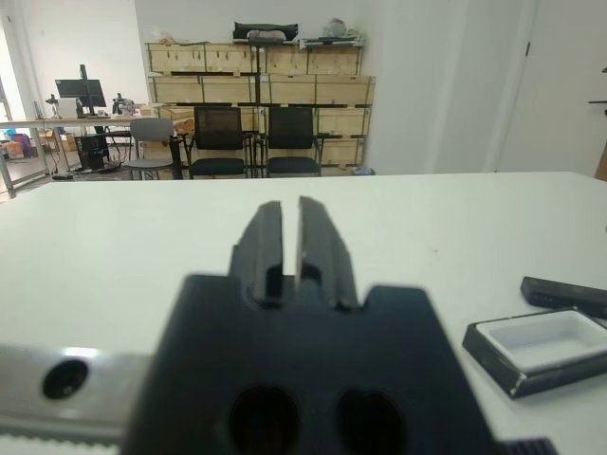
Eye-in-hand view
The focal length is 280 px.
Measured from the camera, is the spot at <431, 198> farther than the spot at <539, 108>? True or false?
false
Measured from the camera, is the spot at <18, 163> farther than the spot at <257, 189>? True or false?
true
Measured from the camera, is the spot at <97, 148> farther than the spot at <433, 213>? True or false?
true
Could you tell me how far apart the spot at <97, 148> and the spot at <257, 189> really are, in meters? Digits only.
3.914
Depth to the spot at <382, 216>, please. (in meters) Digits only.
0.466
